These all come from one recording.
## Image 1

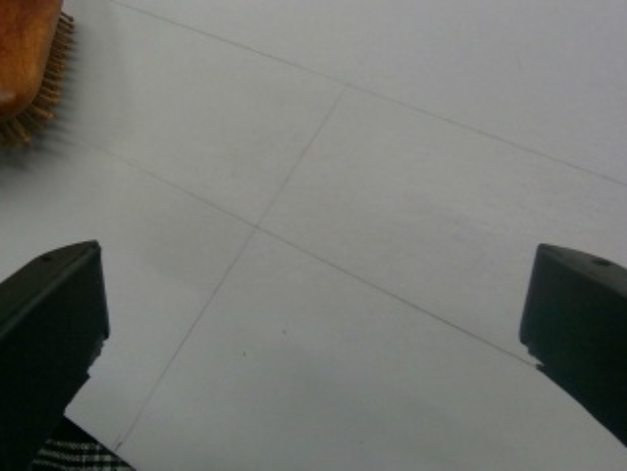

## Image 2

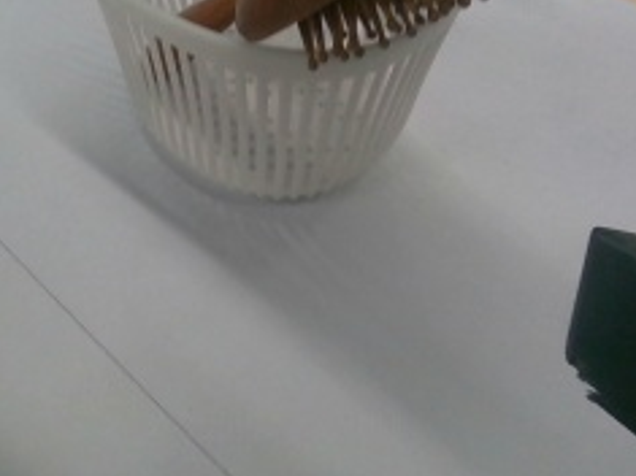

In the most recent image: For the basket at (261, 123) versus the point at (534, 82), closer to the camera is the basket at (261, 123).
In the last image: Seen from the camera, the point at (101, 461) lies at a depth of 19.8 centimetres.
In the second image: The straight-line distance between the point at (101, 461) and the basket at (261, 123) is 13.0 centimetres.
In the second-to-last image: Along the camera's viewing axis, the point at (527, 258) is 19.1 centimetres out.
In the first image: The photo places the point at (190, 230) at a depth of 19.7 centimetres.
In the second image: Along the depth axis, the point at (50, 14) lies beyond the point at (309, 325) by 6.4 centimetres.
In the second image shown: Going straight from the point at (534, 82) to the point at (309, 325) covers 16.2 centimetres.
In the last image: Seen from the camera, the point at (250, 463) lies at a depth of 20.4 centimetres.
